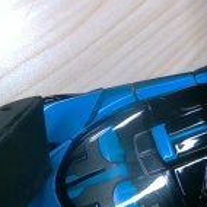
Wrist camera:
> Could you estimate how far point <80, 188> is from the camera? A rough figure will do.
9 centimetres.
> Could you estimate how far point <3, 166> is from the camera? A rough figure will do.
7 centimetres.
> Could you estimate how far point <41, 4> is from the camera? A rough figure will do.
18 centimetres.
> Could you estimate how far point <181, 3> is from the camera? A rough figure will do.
18 centimetres.
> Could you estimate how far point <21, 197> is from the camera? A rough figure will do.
8 centimetres.
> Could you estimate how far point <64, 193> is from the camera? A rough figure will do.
9 centimetres.
